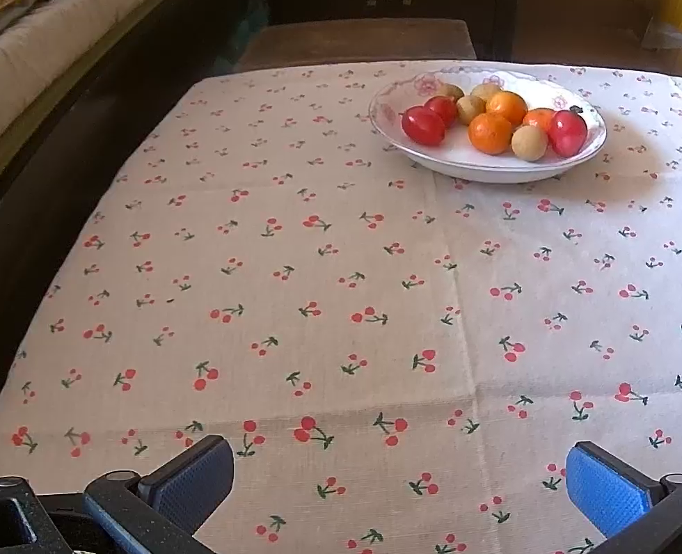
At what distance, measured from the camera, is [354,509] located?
208 mm

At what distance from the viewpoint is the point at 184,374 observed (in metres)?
0.265

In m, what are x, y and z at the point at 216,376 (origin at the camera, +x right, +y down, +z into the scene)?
(-0.065, 0.051, 0.262)

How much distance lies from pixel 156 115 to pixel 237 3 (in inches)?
17.14

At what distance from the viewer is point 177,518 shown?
10.6 cm

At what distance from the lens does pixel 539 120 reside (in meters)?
0.374

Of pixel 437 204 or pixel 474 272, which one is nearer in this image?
pixel 474 272

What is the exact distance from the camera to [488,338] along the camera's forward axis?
0.266 metres

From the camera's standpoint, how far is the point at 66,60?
39.4 centimetres

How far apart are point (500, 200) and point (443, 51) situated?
29.5cm

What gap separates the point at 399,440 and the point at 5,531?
18.2cm

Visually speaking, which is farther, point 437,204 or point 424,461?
point 437,204

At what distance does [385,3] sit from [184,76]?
55.1cm

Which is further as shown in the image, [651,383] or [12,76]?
[12,76]

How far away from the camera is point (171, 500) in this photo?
10.4 cm

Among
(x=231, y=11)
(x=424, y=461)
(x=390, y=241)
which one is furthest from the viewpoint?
(x=231, y=11)

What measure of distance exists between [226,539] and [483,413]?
13.2 centimetres

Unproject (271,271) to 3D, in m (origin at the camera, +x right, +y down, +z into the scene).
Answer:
(-0.042, -0.003, 0.314)

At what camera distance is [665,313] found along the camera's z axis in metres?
0.264

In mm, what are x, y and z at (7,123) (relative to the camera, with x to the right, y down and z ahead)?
(-257, -121, 326)

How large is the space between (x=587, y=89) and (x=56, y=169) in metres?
0.505

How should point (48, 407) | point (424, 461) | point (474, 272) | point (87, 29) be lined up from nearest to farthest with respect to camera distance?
point (424, 461) → point (48, 407) → point (474, 272) → point (87, 29)

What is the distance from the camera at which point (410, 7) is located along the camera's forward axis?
99.9 cm
